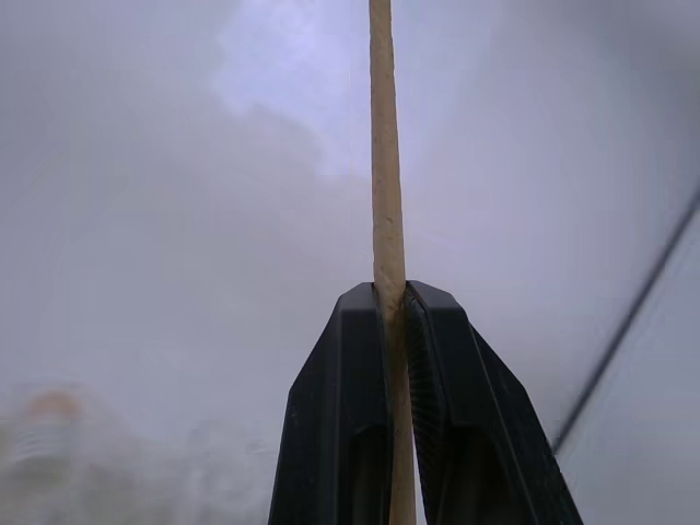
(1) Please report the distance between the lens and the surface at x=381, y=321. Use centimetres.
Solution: Looks like 7.6 centimetres.
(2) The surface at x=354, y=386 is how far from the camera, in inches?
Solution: About 2.5 inches from the camera.
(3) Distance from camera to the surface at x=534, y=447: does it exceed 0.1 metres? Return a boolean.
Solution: false
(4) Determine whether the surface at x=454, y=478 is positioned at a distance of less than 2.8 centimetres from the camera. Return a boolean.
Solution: false
